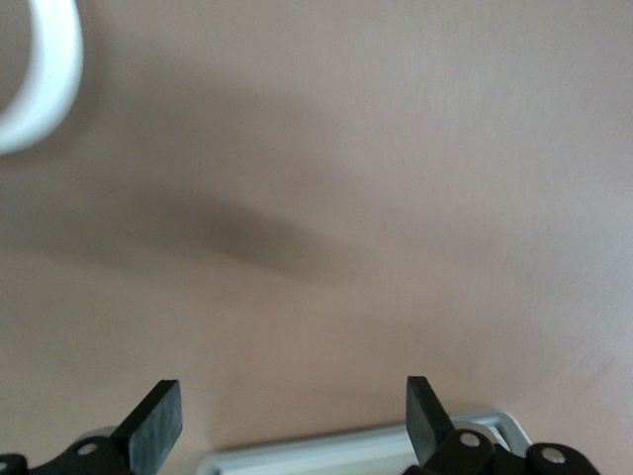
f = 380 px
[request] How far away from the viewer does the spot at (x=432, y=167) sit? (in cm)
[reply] 25.3 cm.
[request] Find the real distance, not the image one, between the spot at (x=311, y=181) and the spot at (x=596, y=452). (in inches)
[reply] 15.4 in.
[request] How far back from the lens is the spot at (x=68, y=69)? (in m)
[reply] 0.210 m.
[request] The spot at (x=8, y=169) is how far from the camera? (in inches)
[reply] 9.5 in.
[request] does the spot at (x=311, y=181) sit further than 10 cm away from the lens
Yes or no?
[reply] Yes.
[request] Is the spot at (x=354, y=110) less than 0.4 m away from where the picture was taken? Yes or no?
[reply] Yes.
